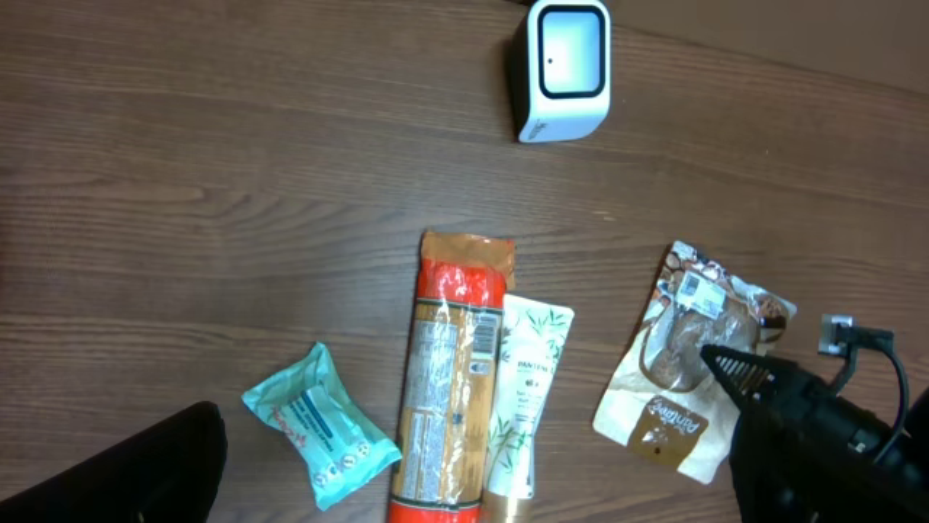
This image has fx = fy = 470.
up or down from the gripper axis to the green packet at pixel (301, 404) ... down
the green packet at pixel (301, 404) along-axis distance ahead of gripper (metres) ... 0.237
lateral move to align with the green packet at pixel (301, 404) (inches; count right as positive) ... -5.6
